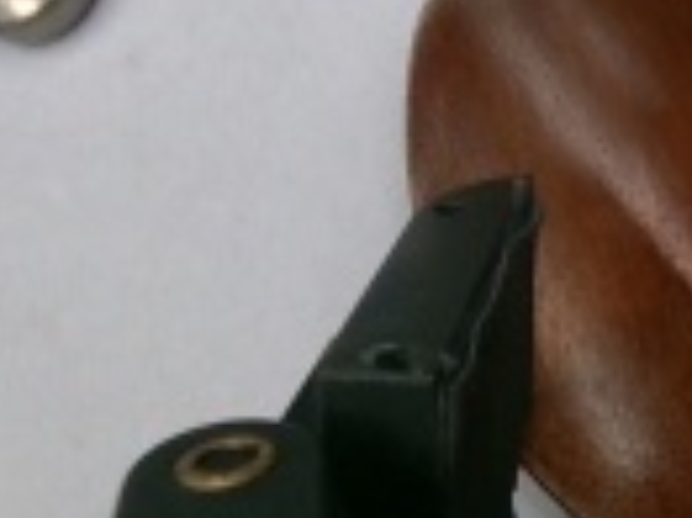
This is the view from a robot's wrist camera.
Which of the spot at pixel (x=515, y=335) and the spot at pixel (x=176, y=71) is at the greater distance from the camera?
The spot at pixel (x=176, y=71).
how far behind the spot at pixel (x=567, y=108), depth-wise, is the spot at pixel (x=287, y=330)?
32 mm.
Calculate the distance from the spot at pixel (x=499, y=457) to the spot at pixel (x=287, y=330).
56 mm.
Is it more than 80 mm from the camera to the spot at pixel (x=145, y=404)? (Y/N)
Y.
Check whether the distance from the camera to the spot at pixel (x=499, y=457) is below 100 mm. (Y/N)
Y.
